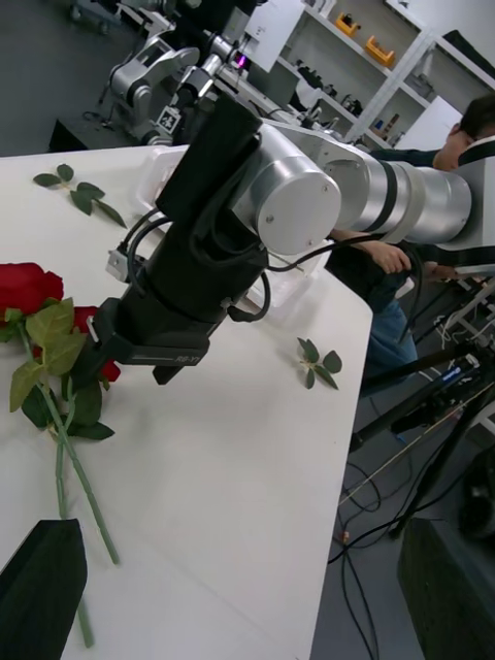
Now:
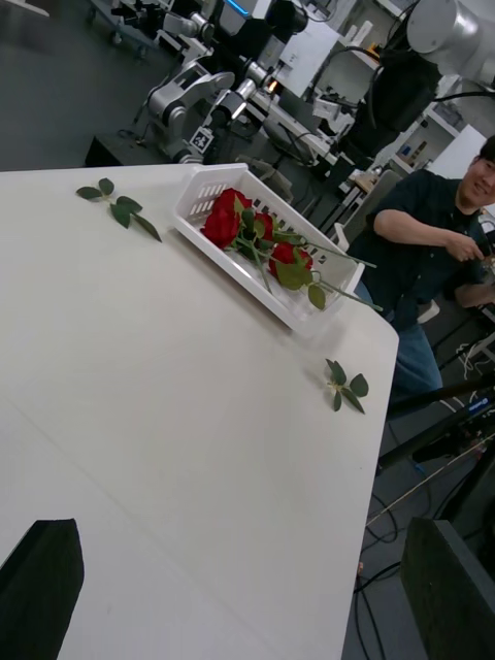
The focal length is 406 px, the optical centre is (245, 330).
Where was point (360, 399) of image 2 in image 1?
[333, 375]
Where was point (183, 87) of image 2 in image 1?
[146, 64]
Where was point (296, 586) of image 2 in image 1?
[271, 560]
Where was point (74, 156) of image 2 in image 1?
[38, 141]
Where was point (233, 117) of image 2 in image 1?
[200, 94]
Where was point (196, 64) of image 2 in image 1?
[158, 40]
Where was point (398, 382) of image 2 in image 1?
[374, 357]
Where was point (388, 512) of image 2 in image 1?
[370, 481]
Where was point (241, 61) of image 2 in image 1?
[206, 35]
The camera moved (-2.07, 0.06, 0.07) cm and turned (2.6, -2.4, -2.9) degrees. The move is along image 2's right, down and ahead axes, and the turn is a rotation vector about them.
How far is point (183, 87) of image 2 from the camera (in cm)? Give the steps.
Same point in image 1: (146, 64)
Lens distortion: small
Without the rotation = (146, 64) rotated by (-2.6, 2.4, 2.9) degrees = (179, 88)
Disparity in x = 179 - 183 = -4 px, too small to triangulate
Depth by eye ~ 195.0 cm
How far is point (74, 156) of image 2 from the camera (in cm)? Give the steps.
Same point in image 1: (38, 141)
Lens distortion: small
Without the rotation = (38, 141) rotated by (-2.6, 2.4, 2.9) degrees = (72, 157)
Disparity in x = 72 - 74 = -2 px, too small to triangulate
Depth by eye ~ 233.7 cm
